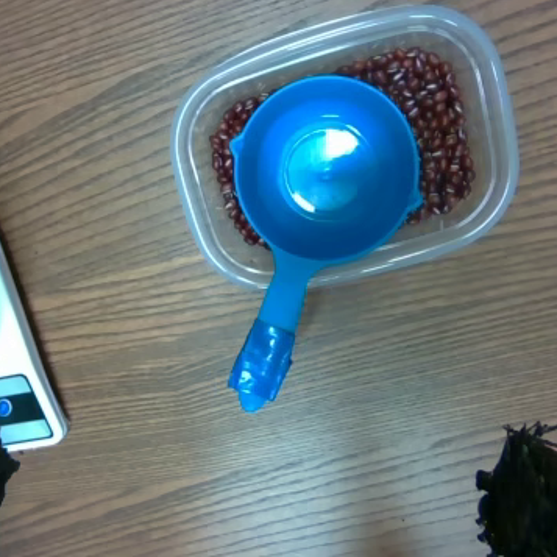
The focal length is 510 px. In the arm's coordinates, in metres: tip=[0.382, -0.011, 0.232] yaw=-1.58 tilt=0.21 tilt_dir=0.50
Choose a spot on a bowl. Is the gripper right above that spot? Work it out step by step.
Bowl: at (305, 55)
Spot straight below the gripper: (289, 267)
Offset right in the image ~ 0.005 m
Offset up in the image ~ 0.099 m
Image right, in the arm's axes = (cos(yaw), sin(yaw)) = (cos(-1.58), sin(-1.58)) = (-0.009, -1.000)
Image up, in the arm's axes = (-sin(yaw), cos(yaw)) = (1.000, -0.009)
Move = offset right * image right + offset up * image up = 0.005 * (-0.009, -1.000) + 0.099 * (1.000, -0.009) = (0.099, -0.006) m
Target = tip + move = (0.382, -0.011) + (0.099, -0.006) = (0.481, -0.017) m
Distance to move = sqrt(0.099**2 + (-0.006)**2) = 0.099 m
Lined up (within 0.02 m)? 0.099 >= 0.02, so no
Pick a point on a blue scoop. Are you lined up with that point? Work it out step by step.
Blue scoop: at (325, 145)
Spot straight below the gripper: (289, 267)
Offset right in the image ~ 0.016 m
Offset up in the image ~ 0.058 m
Image right, in the arm's axes = (cos(yaw), sin(yaw)) = (cos(-1.58), sin(-1.58)) = (-0.009, -1.000)
Image up, in the arm's axes = (-sin(yaw), cos(yaw)) = (1.000, -0.009)
Move = offset right * image right + offset up * image up = 0.016 * (-0.009, -1.000) + 0.058 * (1.000, -0.009) = (0.058, -0.017) m
Target = tip + move = (0.382, -0.011) + (0.058, -0.017) = (0.440, -0.028) m
Distance to move = sqrt(0.058**2 + (-0.017)**2) = 0.060 m
Lined up (within 0.02 m)? 0.060 >= 0.02, so no
